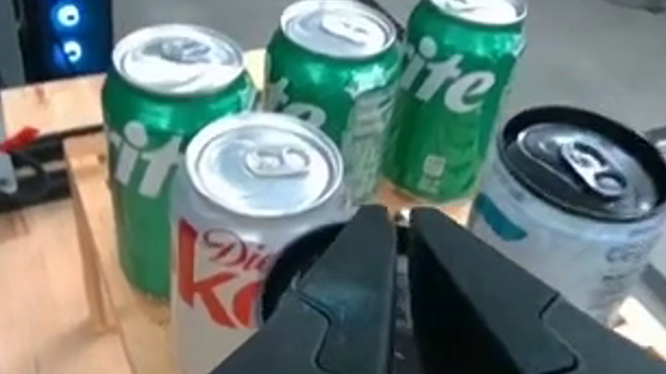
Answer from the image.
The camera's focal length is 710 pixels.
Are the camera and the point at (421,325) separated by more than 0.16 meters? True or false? false
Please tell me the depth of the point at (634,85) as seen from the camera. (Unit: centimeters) 253.9 centimeters
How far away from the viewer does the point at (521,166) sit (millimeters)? 208 millimeters
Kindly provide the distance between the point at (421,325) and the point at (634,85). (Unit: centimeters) 270.4 centimeters
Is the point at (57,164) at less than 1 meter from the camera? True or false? true
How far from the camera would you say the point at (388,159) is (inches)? 16.1 inches
